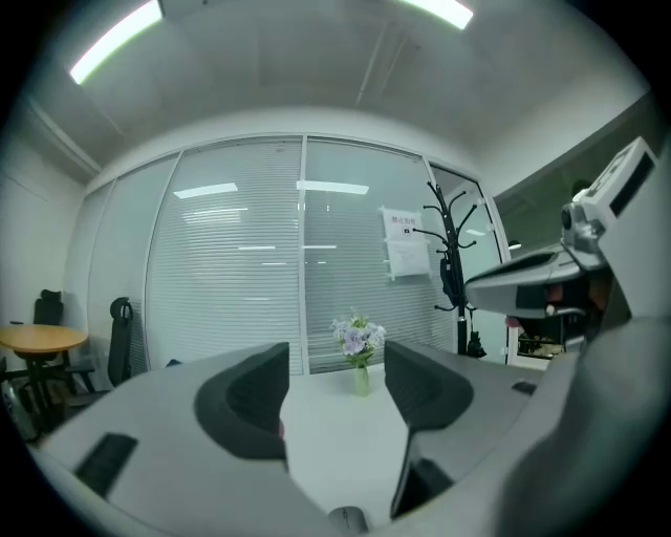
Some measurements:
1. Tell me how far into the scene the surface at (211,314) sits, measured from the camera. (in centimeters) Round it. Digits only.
70
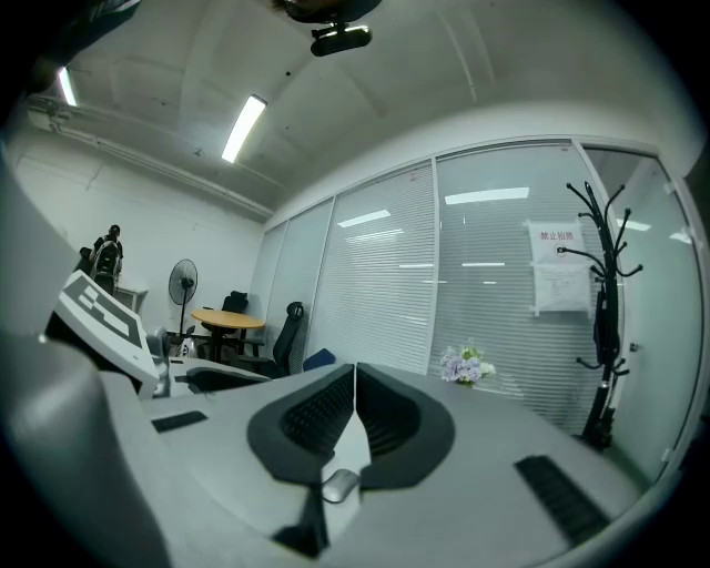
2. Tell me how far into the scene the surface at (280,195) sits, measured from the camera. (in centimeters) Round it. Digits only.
290
